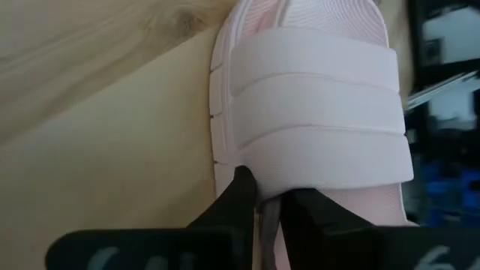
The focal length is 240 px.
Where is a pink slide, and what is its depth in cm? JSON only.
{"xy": [307, 112], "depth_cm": 10.2}
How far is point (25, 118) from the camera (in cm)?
7.9
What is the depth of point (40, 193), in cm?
8.2
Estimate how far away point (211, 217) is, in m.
0.064
